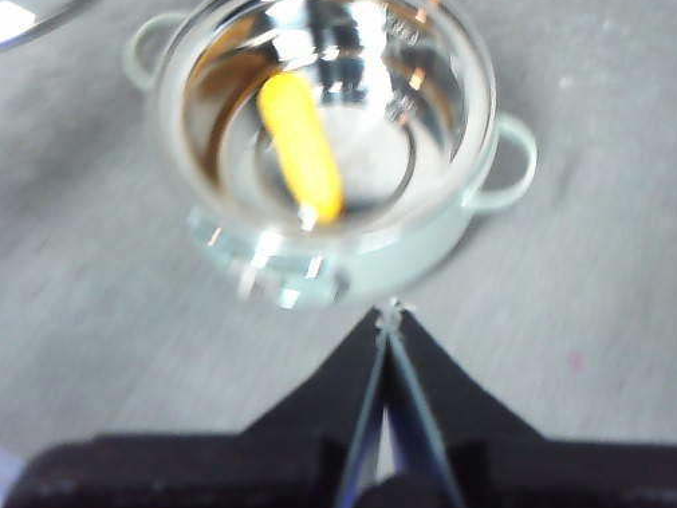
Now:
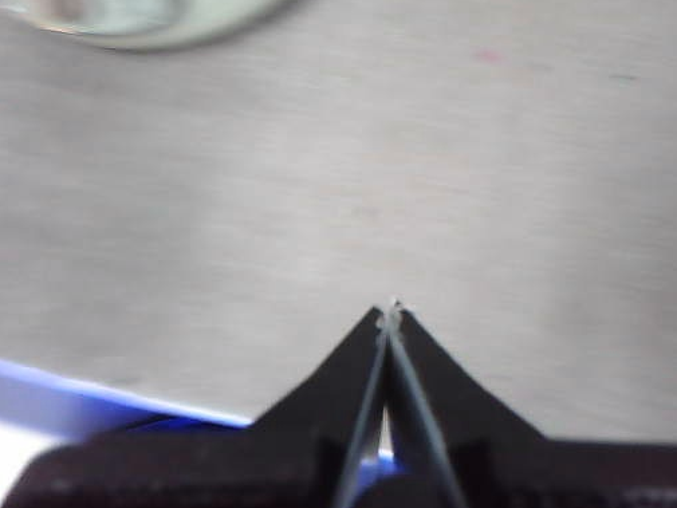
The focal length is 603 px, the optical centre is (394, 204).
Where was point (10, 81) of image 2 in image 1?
[188, 285]
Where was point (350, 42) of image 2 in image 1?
[467, 321]
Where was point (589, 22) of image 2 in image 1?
[668, 357]
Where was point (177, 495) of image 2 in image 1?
on the gripper
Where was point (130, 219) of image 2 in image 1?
hidden
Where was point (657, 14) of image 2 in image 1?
out of view
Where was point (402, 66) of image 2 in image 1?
[506, 356]
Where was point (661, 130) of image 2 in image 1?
out of view
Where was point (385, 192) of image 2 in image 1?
hidden
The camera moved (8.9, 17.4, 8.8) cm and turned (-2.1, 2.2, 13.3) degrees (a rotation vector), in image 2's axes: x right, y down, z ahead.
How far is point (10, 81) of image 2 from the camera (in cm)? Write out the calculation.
Match in image 1: (188, 285)
Lens distortion: small
Corrected for the turn = (188, 285) rotated by (2.1, -2.2, -13.3) degrees = (185, 312)
Parallax in y = 312 − 81 = 231 px
Pixels from centre = 312 − 204 = 108 px
Depth = (focal length × move down − pixels from centre × move ahead) ÷ parallax = (603 × 17.4 − 108 × 8.8) ÷ 231 = (10492.2 − 950.4) ÷ 231 = 9541.8 ÷ 231 = 41.3 cm
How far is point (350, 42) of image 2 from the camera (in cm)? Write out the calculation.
Match in image 1: (467, 321)
Lens distortion: small
Corrected for the turn = (467, 321) rotated by (2.1, -2.2, -13.3) degrees = (466, 281)
Parallax in y = 281 − 42 = 239 px
Pixels from centre = 281 − 204 = 77 px
Depth = (focal length × move down − pixels from centre × move ahead) ÷ parallax = (603 × 17.4 − 77 × 8.8) ÷ 239 = (10492.2 − 677.6) ÷ 239 = 9814.6 ÷ 239 = 41.1 cm
